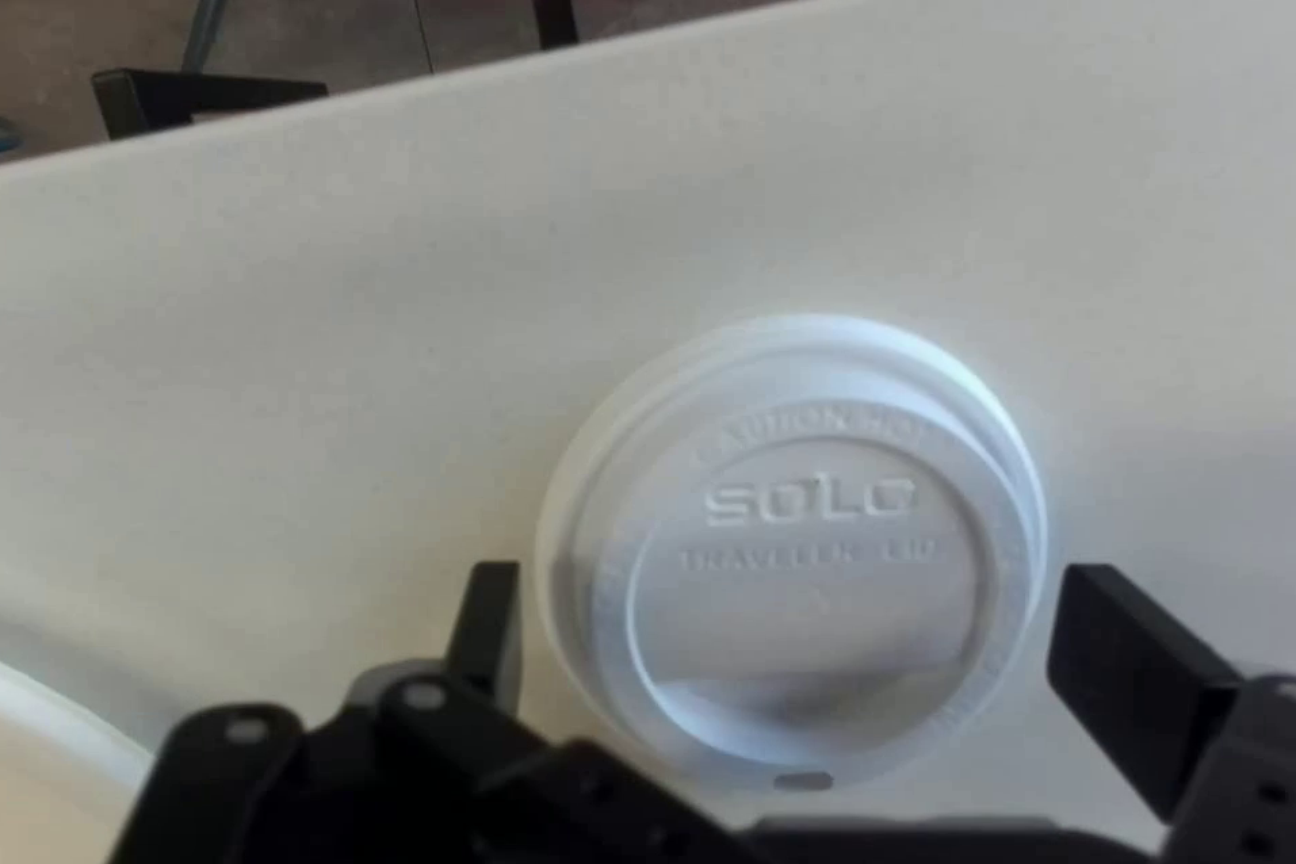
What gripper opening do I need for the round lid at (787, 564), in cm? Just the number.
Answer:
8.9
